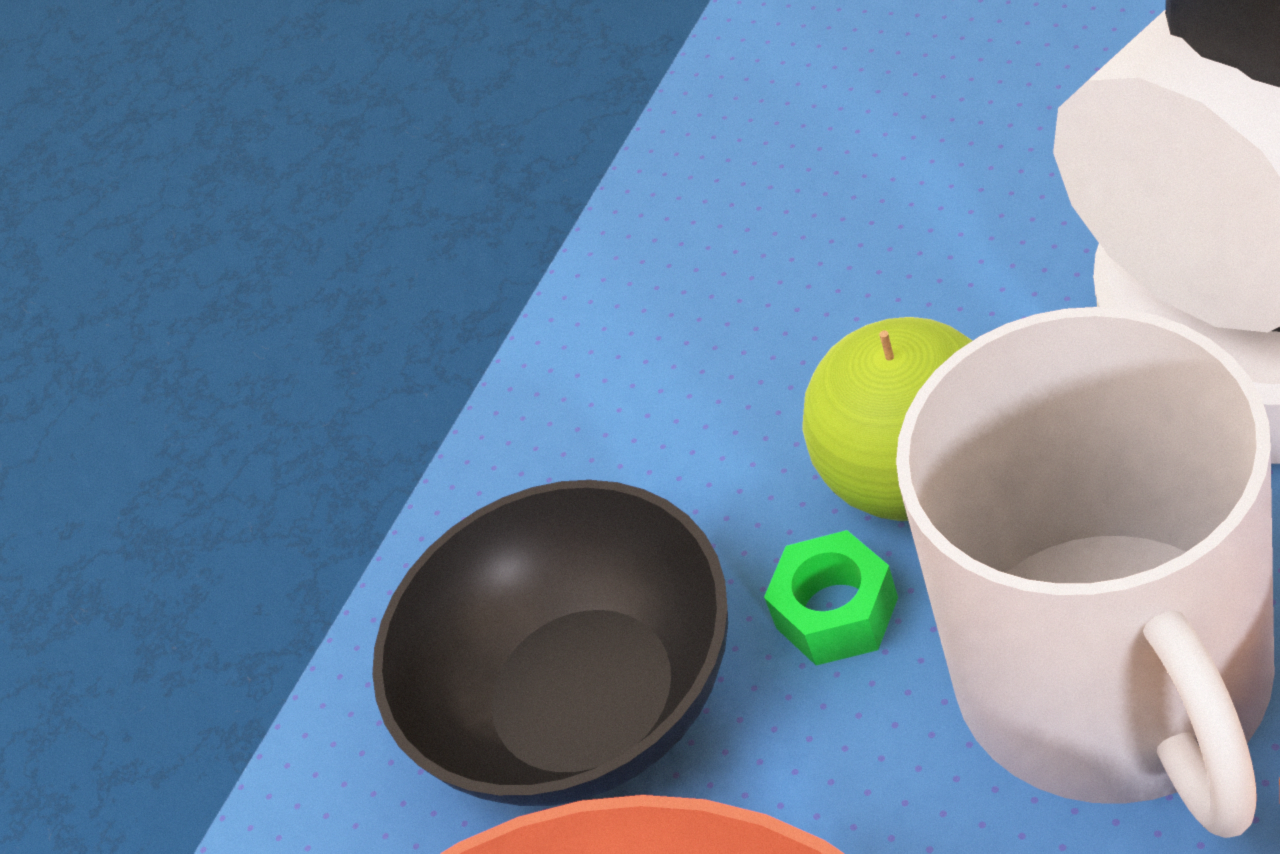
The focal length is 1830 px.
* **Distance (the nut at x=822, y=572, the spot at x=1048, y=202) (inches):** 6.6
* **deeper object, the spot at x=118, y=671 vs the bowl at x=552, y=643:** spot at x=118, y=671
* **proximity winner the spot at x=1048, y=202 vs the spot at x=1075, y=573:** spot at x=1075, y=573
* **Distance (the bowl at x=552, y=643, the mug at x=1094, y=499) (inches):** 6.5
* **camera range gap the spot at x=881, y=40 over the nut at x=822, y=572 (inches):** 6.2
* **farther item, the spot at x=963, y=477 vs the spot at x=1021, y=622:** spot at x=963, y=477
* **estimated depth of the mug at x=1094, y=499 (inches):** 20.2
* **depth to the spot at x=62, y=511 (inches):** 69.6
